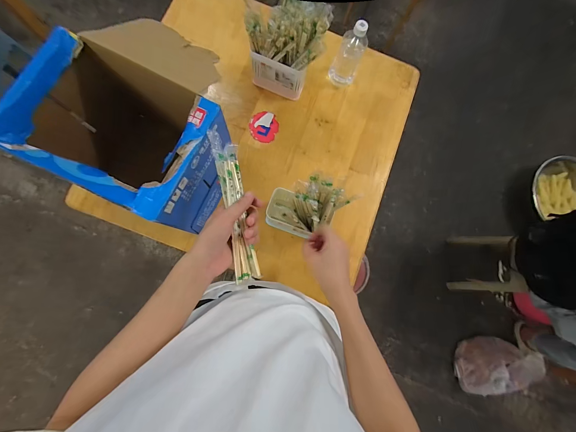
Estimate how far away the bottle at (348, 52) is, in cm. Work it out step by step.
Opposite edges: (363, 19), (336, 84)
Physical size ≈ 18.6 cm
Size in pixels = √((363 - 336)² + (84 - 19)²) = 70 px
Focal length ≈ 260 px
Distance from the camera = focal length · physical size / size in pixels = 260 · 18.6 / 70 = 69.1 cm
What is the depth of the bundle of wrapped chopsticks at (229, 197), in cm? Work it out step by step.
Opposite edges: (215, 129), (244, 281)
Physical size ≈ 25.2 cm
Size in pixels = √((244 - 215)² + (281 - 129)²) = 155 px
Distance from the camera = focal length · physical size / size in pixels = 260 · 25.2 / 155 = 42.3 cm
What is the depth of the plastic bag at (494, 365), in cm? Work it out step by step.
Opposite edges: (453, 367), (545, 367)
Physical size ≈ 45.0 cm
Size in pixels = 545 - 453 = 92 px
Distance from the camera = focal length · physical size / size in pixels = 260 · 45.0 / 92 = 127.2 cm
